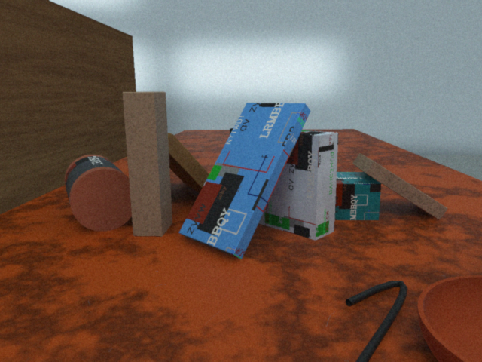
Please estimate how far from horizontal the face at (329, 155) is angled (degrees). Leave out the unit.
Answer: 90
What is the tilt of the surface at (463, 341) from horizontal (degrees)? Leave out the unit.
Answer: 0
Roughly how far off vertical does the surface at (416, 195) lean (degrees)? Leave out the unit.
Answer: 0
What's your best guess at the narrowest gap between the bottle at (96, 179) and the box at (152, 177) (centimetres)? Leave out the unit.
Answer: 0.5
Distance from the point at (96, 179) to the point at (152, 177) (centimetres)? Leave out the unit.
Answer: 6.4
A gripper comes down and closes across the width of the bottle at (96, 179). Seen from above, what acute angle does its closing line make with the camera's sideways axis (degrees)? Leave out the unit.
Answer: 26
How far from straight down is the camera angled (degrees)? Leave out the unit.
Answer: 77
